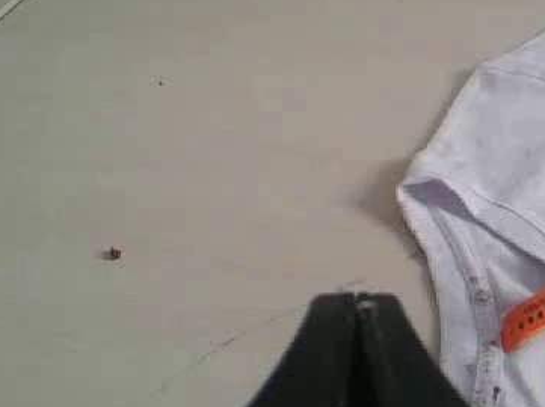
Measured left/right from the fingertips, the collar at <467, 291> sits 5 cm to the right.
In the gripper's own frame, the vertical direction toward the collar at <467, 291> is down.
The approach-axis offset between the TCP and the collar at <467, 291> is 21 cm.
